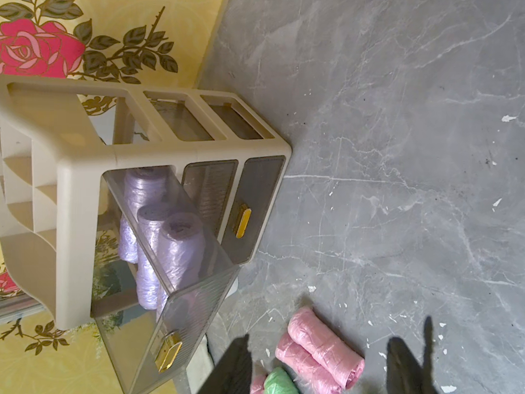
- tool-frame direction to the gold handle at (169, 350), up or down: down
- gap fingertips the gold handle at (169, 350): 247 millimeters
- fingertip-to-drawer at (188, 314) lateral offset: left 105 millimeters
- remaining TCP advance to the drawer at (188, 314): 132 millimeters
